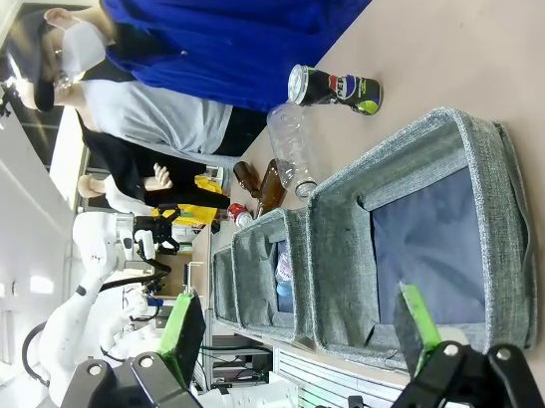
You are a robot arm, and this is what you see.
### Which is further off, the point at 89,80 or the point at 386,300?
The point at 89,80.

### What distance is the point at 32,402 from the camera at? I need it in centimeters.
292.4 cm.

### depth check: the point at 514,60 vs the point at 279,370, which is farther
The point at 279,370.

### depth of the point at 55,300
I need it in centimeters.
439.8 cm.

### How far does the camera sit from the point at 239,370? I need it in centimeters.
245.2 cm.

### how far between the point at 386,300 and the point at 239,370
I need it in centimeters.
232.0 cm.

